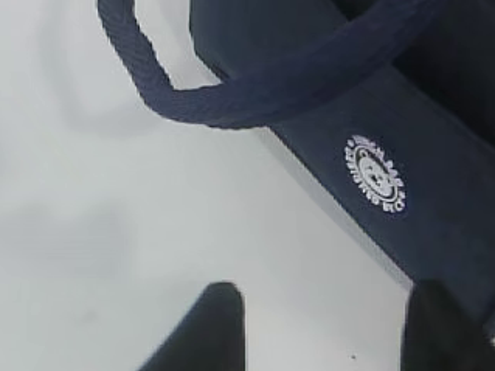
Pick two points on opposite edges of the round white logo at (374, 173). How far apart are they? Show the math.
Actual size ≈ 3.3 cm
Edge pixels: (349, 140), (402, 210)
Apparent size = √((402 - 349)² + (210 - 140)²) = 88 px
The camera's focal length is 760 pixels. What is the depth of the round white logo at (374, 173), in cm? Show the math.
Distance = focal length · actual size / apparent size = 760 · 3.3 / 88 = 28.5 cm
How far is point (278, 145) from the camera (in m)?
0.37
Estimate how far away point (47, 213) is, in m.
0.35
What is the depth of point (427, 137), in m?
0.24
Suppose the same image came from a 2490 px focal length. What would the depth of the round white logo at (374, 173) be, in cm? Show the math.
Distance = focal length · actual size / apparent size = 2490 · 3.3 / 88 = 93.4 cm
